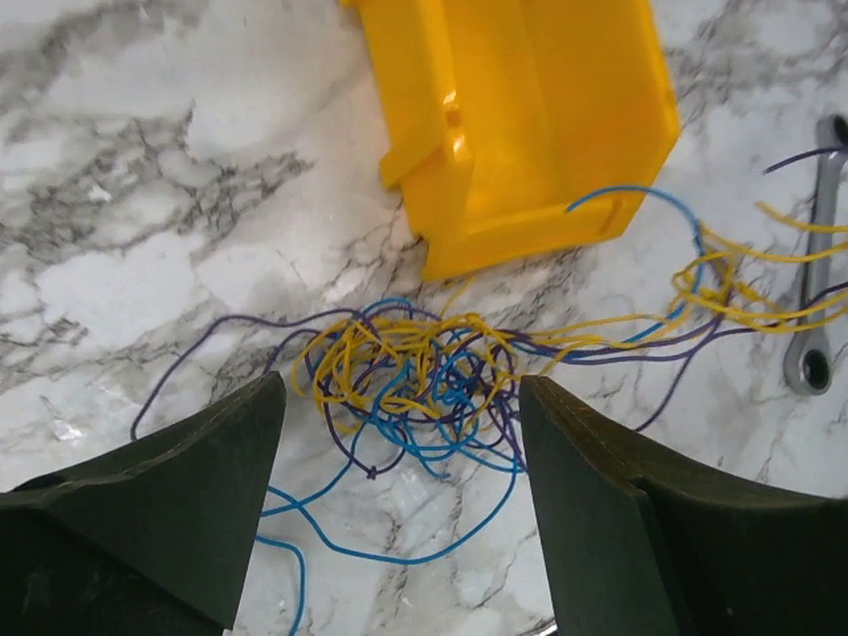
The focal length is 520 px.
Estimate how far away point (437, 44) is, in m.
0.19
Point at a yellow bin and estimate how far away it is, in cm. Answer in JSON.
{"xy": [525, 105], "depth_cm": 29.4}
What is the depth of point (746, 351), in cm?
34.8
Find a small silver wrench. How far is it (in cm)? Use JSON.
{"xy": [808, 371], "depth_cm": 36.6}
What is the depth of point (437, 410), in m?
0.25
